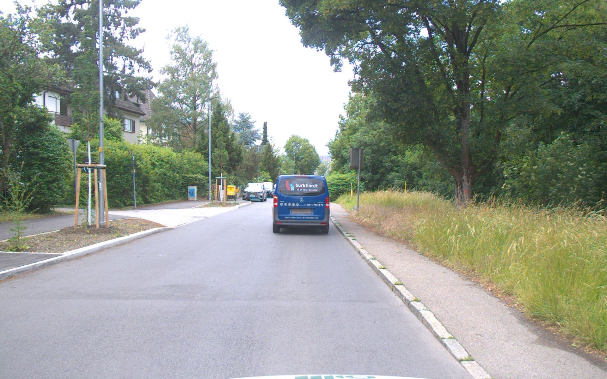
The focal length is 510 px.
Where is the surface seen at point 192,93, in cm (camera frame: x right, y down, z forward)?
(-1123, -855, 4924)

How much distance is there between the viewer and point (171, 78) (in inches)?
2095

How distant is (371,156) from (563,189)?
85.1 ft

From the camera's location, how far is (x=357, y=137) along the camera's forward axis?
166 ft

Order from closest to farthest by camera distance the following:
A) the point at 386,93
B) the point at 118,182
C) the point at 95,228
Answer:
the point at 95,228, the point at 386,93, the point at 118,182

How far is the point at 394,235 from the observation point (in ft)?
51.4

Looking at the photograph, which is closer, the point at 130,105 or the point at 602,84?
the point at 602,84

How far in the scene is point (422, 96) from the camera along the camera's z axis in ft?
66.7

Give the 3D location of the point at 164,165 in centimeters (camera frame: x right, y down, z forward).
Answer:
(-996, -139, 3535)

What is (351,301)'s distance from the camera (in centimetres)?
682

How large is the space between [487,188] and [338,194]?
15771mm

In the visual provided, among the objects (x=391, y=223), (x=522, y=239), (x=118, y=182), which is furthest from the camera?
(x=118, y=182)

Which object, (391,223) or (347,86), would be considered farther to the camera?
(347,86)

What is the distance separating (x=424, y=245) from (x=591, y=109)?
21.1m

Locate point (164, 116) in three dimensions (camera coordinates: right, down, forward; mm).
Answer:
(-14090, -6532, 49851)

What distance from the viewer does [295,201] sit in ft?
51.8

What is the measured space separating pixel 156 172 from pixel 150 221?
47.6 feet

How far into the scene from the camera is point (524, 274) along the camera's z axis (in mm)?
6876

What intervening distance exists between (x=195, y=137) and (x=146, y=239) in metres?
36.9

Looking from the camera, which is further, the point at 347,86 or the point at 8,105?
the point at 347,86

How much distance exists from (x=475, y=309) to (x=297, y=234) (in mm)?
10410

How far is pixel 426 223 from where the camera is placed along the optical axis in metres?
11.7

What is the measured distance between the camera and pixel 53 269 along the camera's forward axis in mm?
8973
